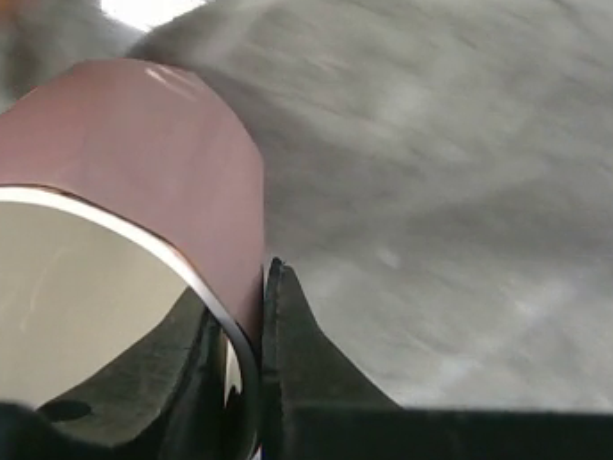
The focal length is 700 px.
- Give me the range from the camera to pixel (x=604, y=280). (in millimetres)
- Pixel (x=604, y=280) has a depth from the camera of 216 millimetres.
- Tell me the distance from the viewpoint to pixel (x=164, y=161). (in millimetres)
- In camera coordinates, pixel (x=164, y=161) has a depth of 133 millimetres.
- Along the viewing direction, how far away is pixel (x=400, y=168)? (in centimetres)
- The camera is separated from pixel (x=400, y=168) by 21.1 centimetres.
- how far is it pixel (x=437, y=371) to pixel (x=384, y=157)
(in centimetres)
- From pixel (x=437, y=371) to pixel (x=384, y=157) it is 7.8 centimetres.
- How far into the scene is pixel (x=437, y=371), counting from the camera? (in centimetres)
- Seen from the camera, pixel (x=437, y=371) lies at a depth of 24.0 centimetres.
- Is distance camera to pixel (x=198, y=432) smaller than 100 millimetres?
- yes
